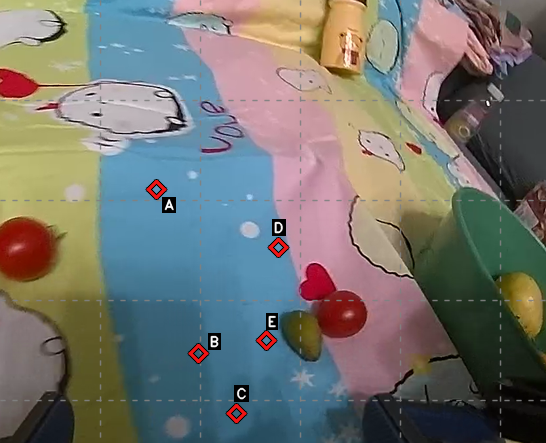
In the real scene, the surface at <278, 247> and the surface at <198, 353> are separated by 0.097 meters, point to point.
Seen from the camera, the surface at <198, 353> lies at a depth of 0.187 meters.
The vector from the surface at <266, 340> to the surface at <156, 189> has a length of 0.107 meters.
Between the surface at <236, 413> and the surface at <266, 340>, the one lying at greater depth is the surface at <266, 340>.
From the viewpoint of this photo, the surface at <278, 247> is 0.261 meters away.
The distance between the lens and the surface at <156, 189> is 0.229 meters.
